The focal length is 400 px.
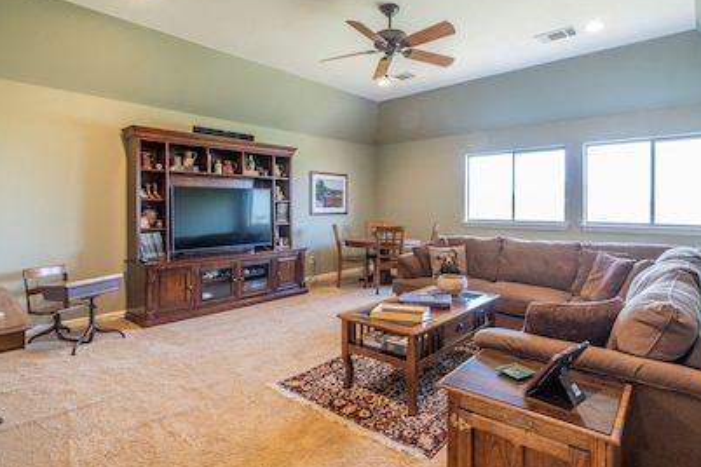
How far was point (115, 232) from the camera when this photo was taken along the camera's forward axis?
490cm

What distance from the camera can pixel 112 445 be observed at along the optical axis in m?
2.42

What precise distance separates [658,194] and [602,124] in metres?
1.16

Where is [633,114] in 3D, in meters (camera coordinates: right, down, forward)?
(3.72, -1.57, 4.89)

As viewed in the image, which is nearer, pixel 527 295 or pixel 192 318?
pixel 527 295

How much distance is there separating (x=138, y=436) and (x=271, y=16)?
11.4 ft

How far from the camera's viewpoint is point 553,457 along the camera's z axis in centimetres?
128

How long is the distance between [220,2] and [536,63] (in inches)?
151

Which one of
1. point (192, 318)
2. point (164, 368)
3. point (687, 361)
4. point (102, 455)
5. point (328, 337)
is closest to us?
point (687, 361)

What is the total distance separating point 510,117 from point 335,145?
3028mm

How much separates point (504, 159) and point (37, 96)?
6004 mm

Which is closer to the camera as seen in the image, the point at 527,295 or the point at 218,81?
the point at 527,295

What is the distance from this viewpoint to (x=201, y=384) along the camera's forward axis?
3.13m

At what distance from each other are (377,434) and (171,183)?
386 centimetres

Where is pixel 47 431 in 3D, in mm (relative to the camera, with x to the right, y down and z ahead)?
(-1720, 1123, 2579)

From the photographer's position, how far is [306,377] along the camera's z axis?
3149 mm

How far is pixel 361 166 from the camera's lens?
776 cm

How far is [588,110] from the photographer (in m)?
5.14

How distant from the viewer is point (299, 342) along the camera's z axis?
3.95 metres

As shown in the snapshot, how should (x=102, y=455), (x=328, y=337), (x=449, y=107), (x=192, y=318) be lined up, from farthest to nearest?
(x=449, y=107), (x=192, y=318), (x=328, y=337), (x=102, y=455)

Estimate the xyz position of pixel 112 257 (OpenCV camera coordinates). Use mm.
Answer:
(-2675, 238, 4900)

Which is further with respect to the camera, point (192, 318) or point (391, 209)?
point (391, 209)

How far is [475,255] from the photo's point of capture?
15.2 feet
